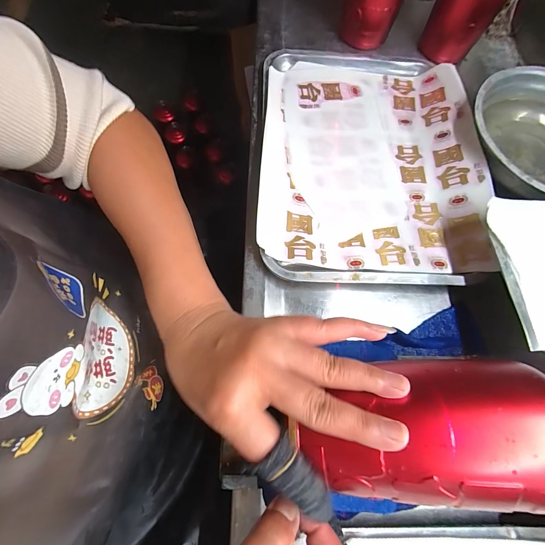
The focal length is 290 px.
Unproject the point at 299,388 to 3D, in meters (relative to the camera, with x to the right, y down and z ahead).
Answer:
(0.015, 0.065, 0.162)

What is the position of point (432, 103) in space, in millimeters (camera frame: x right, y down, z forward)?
(220, -233, 397)

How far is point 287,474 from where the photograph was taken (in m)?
0.160

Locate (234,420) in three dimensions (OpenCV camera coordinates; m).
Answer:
(-0.020, 0.079, 0.154)

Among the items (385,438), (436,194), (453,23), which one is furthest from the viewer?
(453,23)

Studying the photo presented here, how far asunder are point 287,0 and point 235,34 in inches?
38.41

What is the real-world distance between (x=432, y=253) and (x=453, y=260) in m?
0.025

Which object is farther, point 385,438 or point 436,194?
point 436,194

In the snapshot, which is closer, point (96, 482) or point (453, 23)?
point (96, 482)

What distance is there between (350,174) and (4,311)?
347mm

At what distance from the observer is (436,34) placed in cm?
43.4

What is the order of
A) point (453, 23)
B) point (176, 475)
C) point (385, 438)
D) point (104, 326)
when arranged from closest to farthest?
point (385, 438) → point (104, 326) → point (176, 475) → point (453, 23)

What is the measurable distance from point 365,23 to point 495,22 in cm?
24.4

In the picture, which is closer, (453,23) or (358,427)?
(358,427)

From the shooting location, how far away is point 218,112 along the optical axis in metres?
0.969

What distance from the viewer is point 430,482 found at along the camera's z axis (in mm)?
155

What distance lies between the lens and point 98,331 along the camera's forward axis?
23.4 cm

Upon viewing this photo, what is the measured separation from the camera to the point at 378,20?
40.6 centimetres

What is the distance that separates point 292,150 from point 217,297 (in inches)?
8.93

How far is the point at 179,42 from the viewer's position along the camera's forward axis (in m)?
1.425

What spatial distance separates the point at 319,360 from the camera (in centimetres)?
17.6

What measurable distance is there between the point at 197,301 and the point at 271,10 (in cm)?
52.6

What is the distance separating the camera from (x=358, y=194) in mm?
351
